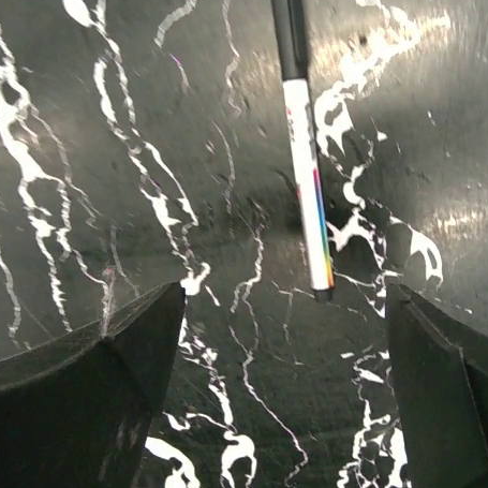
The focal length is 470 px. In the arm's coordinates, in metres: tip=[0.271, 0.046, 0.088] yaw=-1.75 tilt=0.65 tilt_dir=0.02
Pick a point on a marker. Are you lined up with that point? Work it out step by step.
Marker: at (312, 220)
Where the gripper would land if it went straight down: (307, 243)
Gap right in the picture: about 0.002 m
Gap up in the picture: about 0.012 m
Picture right, in the arm's axes = (cos(yaw), sin(yaw)) = (cos(-1.75), sin(-1.75)) = (-0.178, -0.984)
Picture up, in the arm's axes = (-sin(yaw), cos(yaw)) = (0.984, -0.178)
Move = gap right * picture right + gap up * picture up = 0.002 * (-0.178, -0.984) + 0.012 * (0.984, -0.178) = (0.011, -0.004) m
Target = tip + move = (0.271, 0.046) + (0.011, -0.004) = (0.282, 0.042) m
Length of the move = sqrt(0.011^2 + (-0.004)^2) = 0.012 m
Lined up (within 0.02 m)? 0.012 < 0.02, so yes
